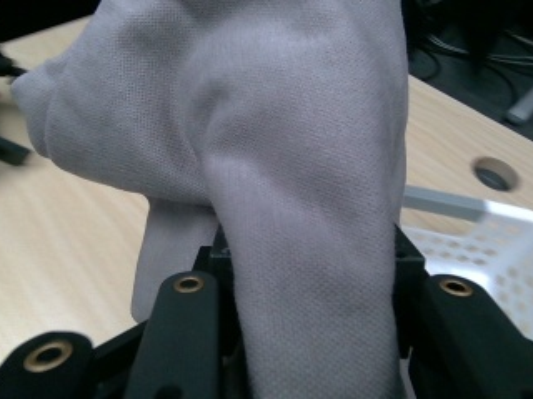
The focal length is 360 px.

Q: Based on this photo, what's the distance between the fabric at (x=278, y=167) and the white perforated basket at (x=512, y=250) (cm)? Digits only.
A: 27.6
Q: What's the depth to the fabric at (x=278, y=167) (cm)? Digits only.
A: 7.1
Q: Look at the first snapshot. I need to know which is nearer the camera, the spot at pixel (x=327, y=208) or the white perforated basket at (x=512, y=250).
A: spot at pixel (x=327, y=208)
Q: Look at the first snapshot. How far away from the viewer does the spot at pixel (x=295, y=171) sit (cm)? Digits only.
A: 7.0
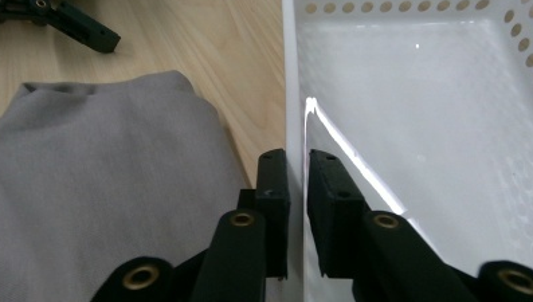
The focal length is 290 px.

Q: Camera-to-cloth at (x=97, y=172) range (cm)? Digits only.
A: 13.2
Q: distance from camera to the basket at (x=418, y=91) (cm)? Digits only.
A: 20.2
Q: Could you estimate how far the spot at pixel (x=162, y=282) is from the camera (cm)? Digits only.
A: 5.3
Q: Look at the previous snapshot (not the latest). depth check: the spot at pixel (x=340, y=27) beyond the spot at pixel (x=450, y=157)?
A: No
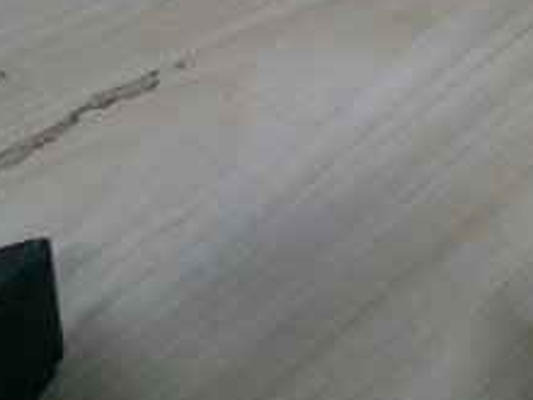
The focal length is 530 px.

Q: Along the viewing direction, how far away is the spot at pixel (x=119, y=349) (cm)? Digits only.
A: 10.0
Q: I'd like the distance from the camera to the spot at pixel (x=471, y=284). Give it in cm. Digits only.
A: 10.7
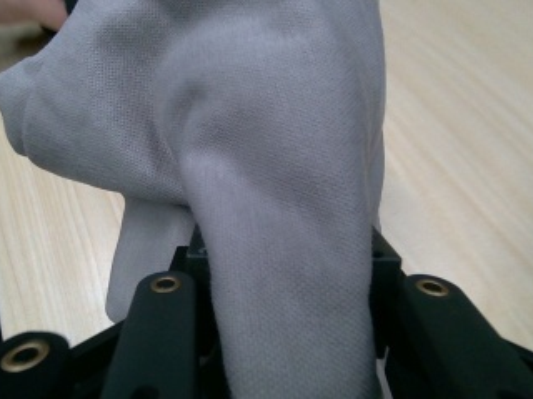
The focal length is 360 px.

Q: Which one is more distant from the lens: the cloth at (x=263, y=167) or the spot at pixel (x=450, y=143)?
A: spot at pixel (x=450, y=143)
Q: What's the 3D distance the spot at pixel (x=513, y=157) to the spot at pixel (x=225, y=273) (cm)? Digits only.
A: 26.3
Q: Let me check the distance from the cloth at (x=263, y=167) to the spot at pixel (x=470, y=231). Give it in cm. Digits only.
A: 20.4
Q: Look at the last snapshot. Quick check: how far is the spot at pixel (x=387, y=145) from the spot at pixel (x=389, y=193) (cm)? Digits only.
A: 3.9
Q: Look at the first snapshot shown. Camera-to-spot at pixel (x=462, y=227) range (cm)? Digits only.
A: 33.2
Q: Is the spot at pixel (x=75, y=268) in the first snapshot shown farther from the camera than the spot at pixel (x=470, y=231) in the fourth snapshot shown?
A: Yes
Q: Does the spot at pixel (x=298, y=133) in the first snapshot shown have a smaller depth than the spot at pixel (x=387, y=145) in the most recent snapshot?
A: Yes
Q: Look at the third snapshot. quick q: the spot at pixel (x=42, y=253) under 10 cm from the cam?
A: Yes
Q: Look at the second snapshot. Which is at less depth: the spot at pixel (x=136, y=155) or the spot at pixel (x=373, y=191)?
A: spot at pixel (x=136, y=155)
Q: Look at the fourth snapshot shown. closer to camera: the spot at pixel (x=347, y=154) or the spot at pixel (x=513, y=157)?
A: spot at pixel (x=347, y=154)
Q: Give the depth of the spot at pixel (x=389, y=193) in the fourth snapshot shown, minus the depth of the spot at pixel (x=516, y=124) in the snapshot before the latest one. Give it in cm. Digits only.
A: 11.6
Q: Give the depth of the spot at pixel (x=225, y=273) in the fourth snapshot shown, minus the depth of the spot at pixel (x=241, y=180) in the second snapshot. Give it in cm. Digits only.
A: -9.8
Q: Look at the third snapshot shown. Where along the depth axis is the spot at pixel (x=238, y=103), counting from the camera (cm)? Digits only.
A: 12.8
